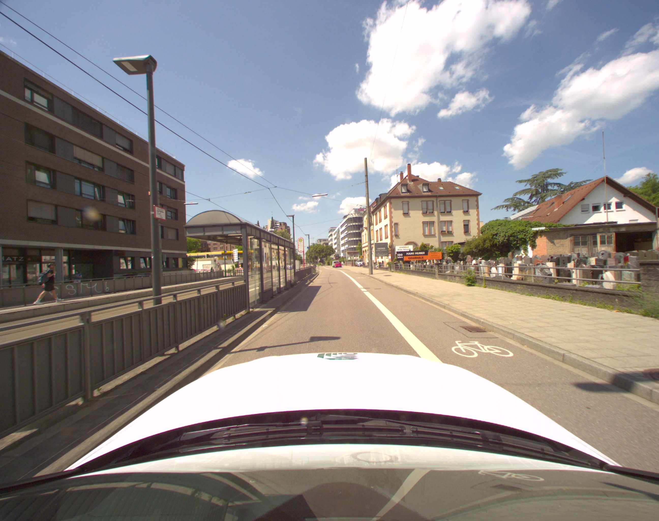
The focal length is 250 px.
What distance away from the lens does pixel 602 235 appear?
20.1 metres

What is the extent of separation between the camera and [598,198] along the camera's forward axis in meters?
35.1

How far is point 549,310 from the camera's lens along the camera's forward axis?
6.19 metres

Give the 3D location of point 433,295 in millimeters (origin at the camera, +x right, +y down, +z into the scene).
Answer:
(3855, 1409, 9541)

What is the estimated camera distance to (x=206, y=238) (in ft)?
27.8

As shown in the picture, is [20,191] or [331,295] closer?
[331,295]

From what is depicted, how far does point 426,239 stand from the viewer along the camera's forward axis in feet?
130

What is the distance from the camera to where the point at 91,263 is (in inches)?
1006

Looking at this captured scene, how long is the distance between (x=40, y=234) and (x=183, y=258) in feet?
59.2

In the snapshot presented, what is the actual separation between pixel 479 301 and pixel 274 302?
6981 millimetres

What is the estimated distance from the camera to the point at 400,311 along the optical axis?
7438 mm

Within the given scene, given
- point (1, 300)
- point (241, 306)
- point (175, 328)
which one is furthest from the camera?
point (1, 300)

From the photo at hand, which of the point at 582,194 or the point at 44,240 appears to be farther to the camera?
the point at 582,194

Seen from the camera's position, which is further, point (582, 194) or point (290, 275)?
point (582, 194)

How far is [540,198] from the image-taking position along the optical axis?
70968 mm

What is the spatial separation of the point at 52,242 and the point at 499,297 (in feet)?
102

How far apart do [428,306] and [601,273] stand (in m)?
5.13

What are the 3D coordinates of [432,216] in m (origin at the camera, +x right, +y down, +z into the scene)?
(15.85, -6.73, 39.68)

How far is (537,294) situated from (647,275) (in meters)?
2.94

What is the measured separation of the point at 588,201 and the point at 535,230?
939 inches

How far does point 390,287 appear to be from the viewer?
14.6m

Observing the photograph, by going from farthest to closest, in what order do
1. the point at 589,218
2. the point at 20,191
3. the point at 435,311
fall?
the point at 589,218
the point at 20,191
the point at 435,311

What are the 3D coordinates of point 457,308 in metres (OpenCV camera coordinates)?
(3.59, 1.41, 7.17)
